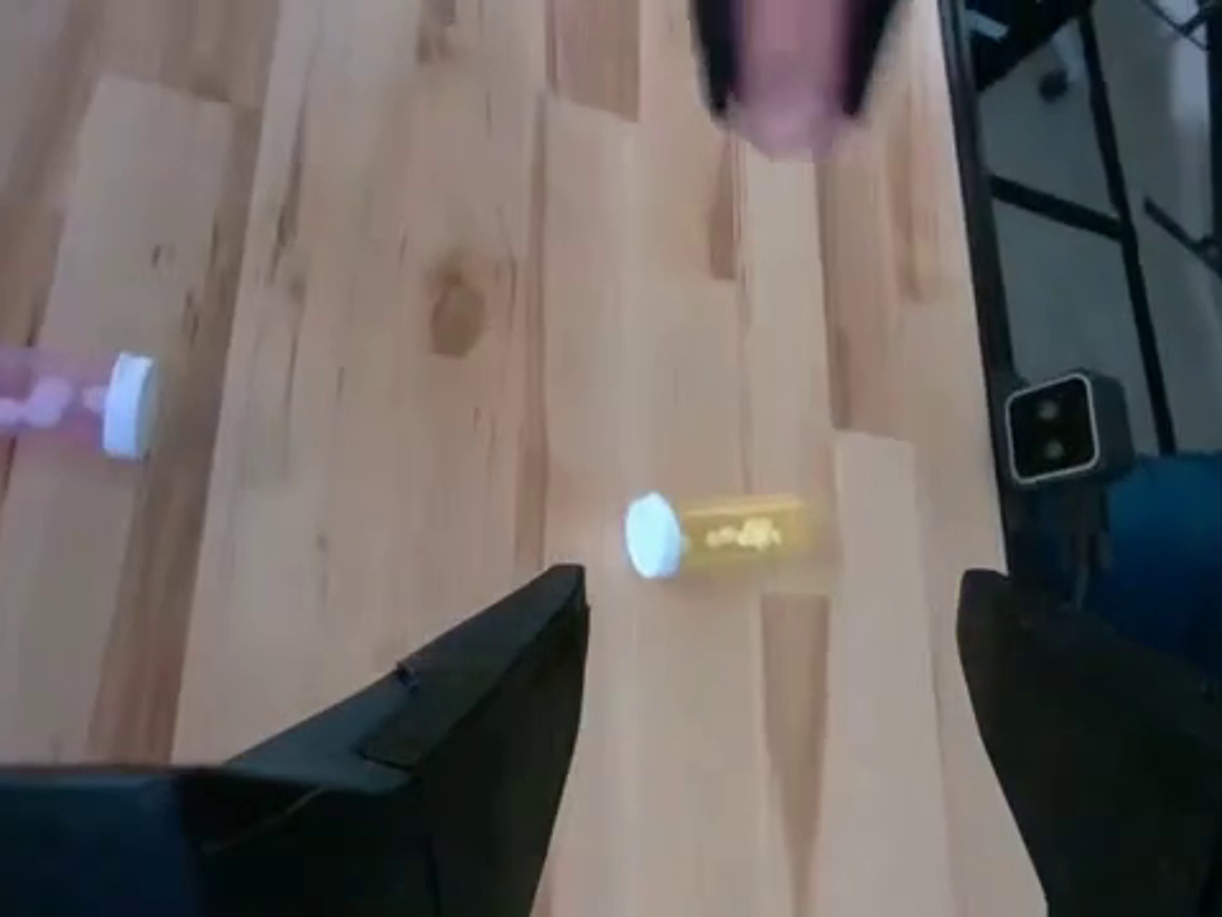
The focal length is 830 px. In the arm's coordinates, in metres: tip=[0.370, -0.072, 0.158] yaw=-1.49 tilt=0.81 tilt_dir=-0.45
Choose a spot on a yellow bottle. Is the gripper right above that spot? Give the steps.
Yellow bottle: pixel (724, 536)
Spot straight below the gripper: (485, 684)
Offset right in the picture ~ 0.081 m
Offset up in the picture ~ 0.056 m
Picture right, in the arm's axes = (cos(yaw), sin(yaw)) = (cos(-1.49), sin(-1.49)) = (0.081, -0.997)
Picture up, in the arm's axes = (-sin(yaw), cos(yaw)) = (0.997, 0.081)
Move = offset right * picture right + offset up * picture up = 0.081 * (0.081, -0.997) + 0.056 * (0.997, 0.081) = (0.062, -0.076) m
Goal = tip + move = (0.370, -0.072) + (0.062, -0.076) = (0.432, -0.148) m
Length of the move = sqrt(0.062**2 + (-0.076)**2) = 0.098 m
Lined up (within 0.02 m)? 0.098 >= 0.02, so no
